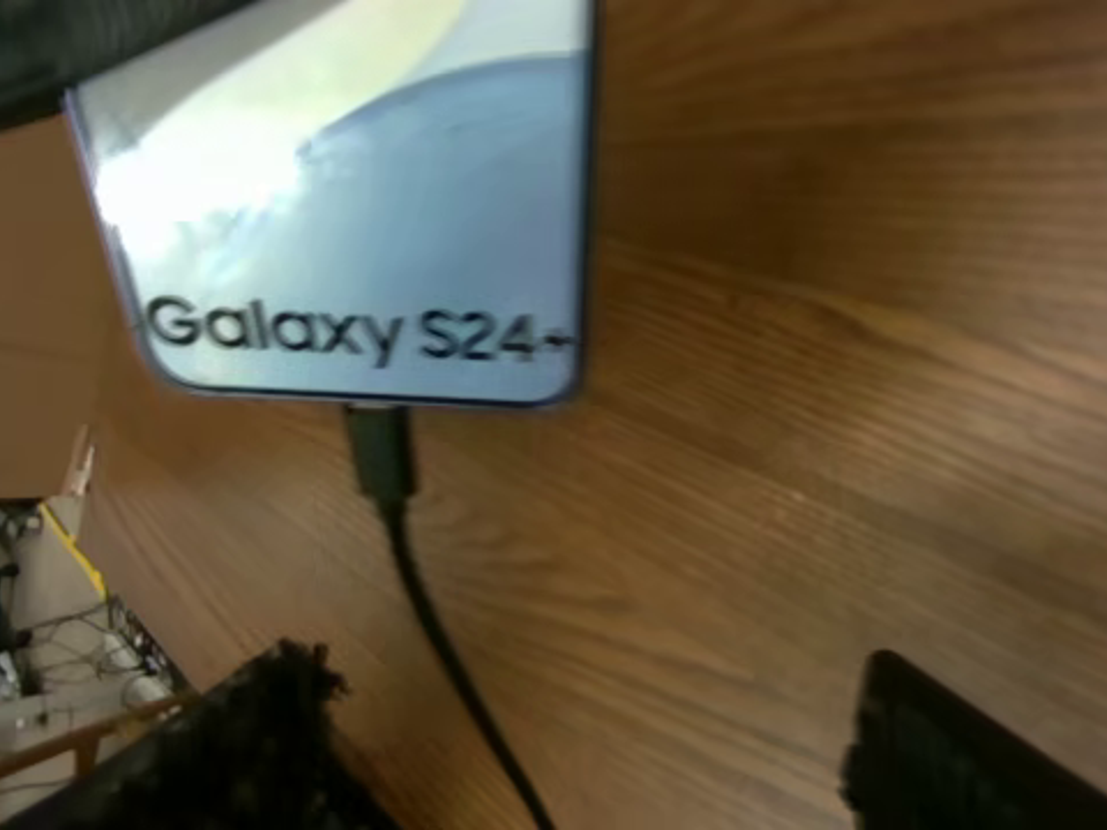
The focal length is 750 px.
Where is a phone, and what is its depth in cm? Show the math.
Location: (337, 148)
Endpoints: (95, 202), (586, 202)
Size in pixels = 586 - 95 = 491 px
Real size ≈ 7.2 cm
Depth = focal length * real size / size in pixels = 750 * 7.2 / 491 = 11.0 cm
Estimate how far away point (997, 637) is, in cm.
26.6
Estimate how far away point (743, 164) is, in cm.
33.5
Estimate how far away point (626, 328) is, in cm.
36.8
